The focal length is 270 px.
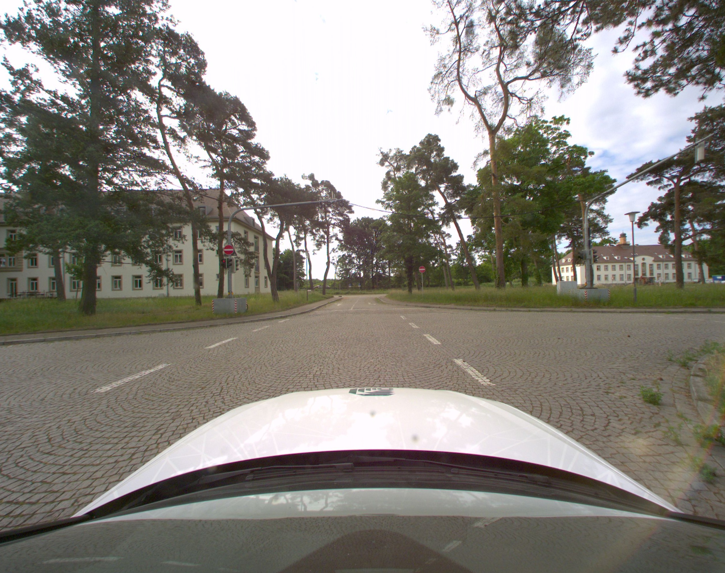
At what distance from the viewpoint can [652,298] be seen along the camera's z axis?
15472 mm

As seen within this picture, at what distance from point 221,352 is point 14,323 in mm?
12659

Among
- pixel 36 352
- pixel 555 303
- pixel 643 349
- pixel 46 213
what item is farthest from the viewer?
pixel 555 303

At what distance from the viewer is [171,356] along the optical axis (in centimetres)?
645

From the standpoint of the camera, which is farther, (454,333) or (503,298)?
(503,298)

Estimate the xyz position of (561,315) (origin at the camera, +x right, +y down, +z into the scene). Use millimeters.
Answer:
(9141, 1426, 12791)

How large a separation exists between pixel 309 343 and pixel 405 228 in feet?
83.0

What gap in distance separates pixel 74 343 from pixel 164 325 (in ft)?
13.0

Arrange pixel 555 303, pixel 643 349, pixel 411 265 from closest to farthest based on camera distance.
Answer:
1. pixel 643 349
2. pixel 555 303
3. pixel 411 265

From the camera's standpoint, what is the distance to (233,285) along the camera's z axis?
39337 mm

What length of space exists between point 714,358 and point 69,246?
18.8 meters

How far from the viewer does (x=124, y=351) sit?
7.25 m

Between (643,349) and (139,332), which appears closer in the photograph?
(643,349)

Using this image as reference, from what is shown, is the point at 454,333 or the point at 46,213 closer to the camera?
the point at 454,333

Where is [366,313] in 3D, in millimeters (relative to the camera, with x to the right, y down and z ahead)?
(-64, 1669, 16167)

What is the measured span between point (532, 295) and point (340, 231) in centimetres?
3496

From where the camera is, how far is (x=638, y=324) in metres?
9.43

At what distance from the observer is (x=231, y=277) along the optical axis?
129ft

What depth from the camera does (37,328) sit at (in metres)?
11.0

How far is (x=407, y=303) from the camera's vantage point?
24.4 m

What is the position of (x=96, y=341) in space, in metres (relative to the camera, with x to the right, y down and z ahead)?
(-8.99, 1.85, 8.99)

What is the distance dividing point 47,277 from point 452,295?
183 ft

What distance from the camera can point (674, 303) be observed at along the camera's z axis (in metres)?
14.9
